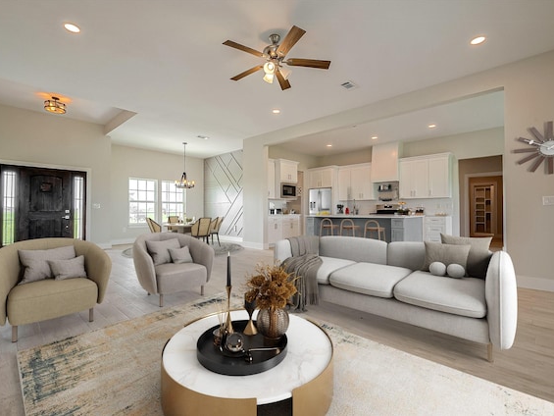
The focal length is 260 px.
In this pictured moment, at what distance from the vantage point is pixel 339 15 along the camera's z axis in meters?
2.70

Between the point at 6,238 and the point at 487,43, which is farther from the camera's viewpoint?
the point at 6,238

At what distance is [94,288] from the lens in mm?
2515

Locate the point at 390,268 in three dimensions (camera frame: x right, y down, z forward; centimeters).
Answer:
(119, 64, 282)

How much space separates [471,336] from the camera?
6.49 feet

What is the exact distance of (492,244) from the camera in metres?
8.75

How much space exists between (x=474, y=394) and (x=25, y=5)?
189 inches

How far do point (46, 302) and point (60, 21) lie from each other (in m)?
2.84

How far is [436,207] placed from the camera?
7.34m

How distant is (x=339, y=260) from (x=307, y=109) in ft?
10.7

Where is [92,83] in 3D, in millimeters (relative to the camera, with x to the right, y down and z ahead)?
(-2961, -1987, 4117)

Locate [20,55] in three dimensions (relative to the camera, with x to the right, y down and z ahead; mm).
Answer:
(-3332, -1974, 3295)

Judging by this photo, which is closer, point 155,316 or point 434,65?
point 155,316

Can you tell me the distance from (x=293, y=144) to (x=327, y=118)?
248 cm

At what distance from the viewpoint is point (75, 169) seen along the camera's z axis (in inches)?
255

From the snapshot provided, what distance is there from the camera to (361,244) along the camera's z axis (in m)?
3.31

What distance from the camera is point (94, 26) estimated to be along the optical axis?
2.80m

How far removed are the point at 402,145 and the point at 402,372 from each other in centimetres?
727

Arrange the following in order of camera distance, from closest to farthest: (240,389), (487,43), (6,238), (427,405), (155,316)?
(240,389) < (427,405) < (155,316) < (487,43) < (6,238)

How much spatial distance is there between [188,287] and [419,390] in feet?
7.96

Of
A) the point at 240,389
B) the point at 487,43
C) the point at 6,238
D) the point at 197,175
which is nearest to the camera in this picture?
the point at 240,389

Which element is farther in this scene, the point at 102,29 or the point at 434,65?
the point at 434,65

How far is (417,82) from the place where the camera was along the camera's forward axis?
413 cm
